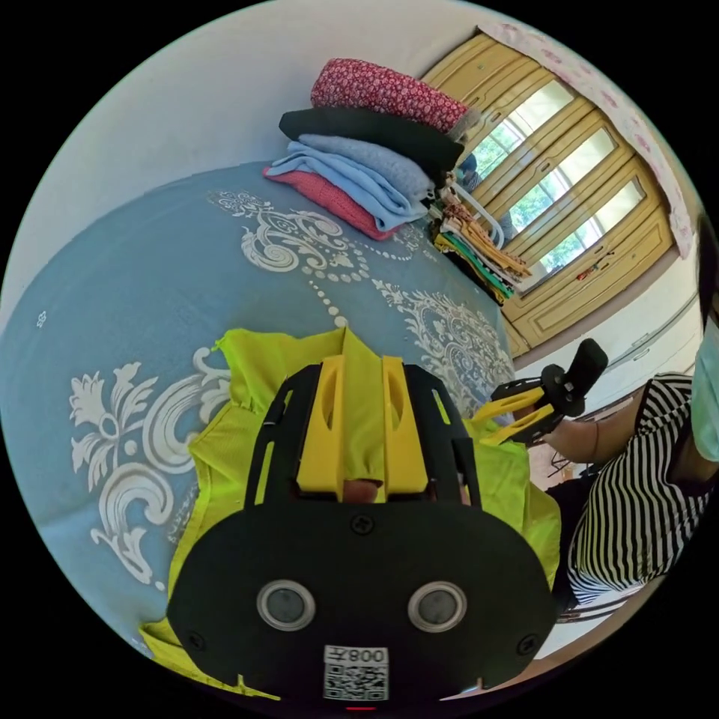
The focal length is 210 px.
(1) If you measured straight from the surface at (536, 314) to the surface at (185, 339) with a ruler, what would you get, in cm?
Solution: 203 cm
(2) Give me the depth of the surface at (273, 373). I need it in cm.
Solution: 20 cm
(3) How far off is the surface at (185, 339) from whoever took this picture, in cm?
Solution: 19 cm
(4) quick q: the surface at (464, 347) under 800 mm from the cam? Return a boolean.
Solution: true
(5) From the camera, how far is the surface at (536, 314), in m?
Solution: 1.34 m
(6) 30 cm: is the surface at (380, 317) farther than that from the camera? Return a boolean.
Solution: true
